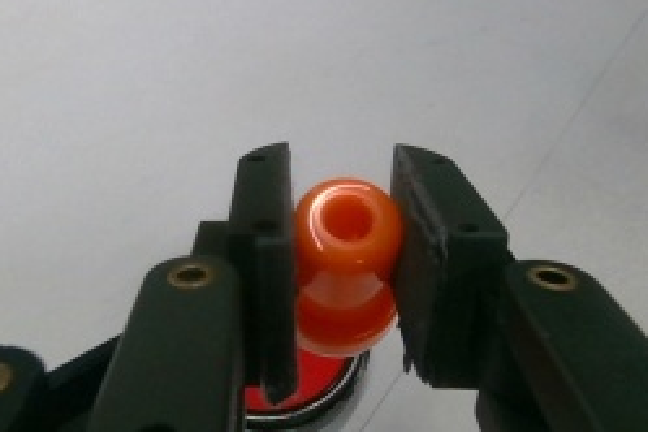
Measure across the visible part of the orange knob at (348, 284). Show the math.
Actual size ≈ 3.3 cm
Endpoints: (348, 180), (348, 355)
Size in the image = 355 − 180 = 175 px
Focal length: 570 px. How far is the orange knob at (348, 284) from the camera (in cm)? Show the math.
Depth = focal length × actual size ÷ size in the image = 570 × 3.3 ÷ 175 = 10.7 cm
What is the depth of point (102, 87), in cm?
26.0
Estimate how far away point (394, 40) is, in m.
0.310
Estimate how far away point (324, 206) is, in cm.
10.2
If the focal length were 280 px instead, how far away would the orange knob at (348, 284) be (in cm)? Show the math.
Depth = focal length × actual size ÷ size in the image = 280 × 3.3 ÷ 175 = 5.3 cm
